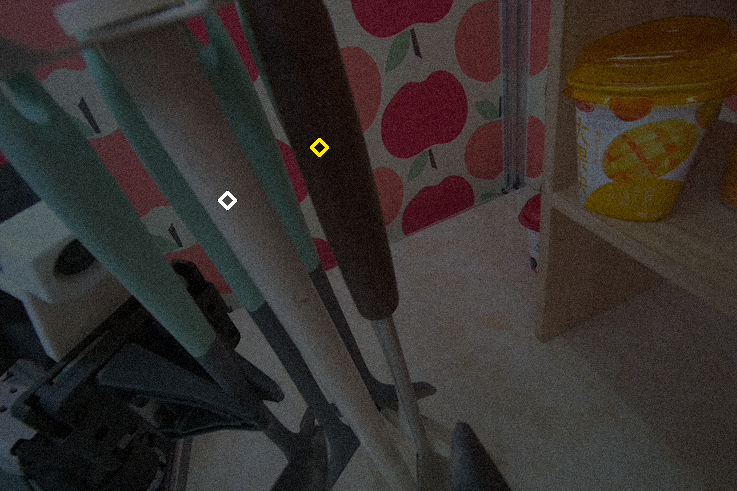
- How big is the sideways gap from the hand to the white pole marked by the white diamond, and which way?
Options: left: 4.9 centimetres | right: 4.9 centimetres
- left: 4.9 centimetres
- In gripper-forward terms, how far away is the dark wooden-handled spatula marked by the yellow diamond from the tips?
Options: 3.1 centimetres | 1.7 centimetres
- 3.1 centimetres
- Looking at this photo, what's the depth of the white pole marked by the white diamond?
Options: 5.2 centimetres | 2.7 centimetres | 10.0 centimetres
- 10.0 centimetres
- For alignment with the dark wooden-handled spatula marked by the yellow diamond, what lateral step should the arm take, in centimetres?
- left: 1.9 centimetres
